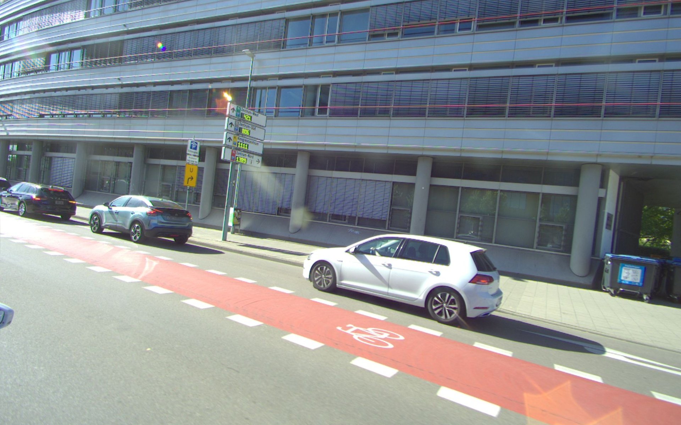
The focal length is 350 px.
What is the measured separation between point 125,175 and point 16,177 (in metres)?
14.3

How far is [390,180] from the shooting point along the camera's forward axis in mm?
15938

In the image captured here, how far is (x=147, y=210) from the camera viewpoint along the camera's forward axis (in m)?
11.4

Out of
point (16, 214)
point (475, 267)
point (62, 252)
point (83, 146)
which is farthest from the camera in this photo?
point (83, 146)

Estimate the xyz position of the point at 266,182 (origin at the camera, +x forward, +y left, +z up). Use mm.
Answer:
(18645, 3995, 2044)

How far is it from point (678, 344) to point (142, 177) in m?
25.4

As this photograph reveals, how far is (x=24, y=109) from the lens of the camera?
26956 mm

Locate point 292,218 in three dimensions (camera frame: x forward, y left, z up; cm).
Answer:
(1715, 246, 16)

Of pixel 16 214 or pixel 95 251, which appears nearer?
pixel 95 251

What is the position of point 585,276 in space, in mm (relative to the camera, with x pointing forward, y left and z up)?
(12410, -8647, -1864)

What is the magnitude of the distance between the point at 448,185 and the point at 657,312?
25.5 ft

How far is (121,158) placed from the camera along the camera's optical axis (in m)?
23.3

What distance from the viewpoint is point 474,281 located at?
595cm

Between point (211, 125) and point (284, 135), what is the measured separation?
467 cm

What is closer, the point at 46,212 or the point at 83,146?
the point at 46,212

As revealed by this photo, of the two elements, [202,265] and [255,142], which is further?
[255,142]

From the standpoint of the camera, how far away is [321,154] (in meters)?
17.2

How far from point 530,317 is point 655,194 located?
1504 cm

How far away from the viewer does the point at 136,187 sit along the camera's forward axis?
2194 centimetres

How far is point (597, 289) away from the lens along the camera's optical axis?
1231 centimetres

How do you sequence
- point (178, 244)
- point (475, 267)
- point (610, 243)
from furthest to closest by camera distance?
1. point (610, 243)
2. point (178, 244)
3. point (475, 267)

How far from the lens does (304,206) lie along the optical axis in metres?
17.5

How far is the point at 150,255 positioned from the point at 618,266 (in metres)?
14.0
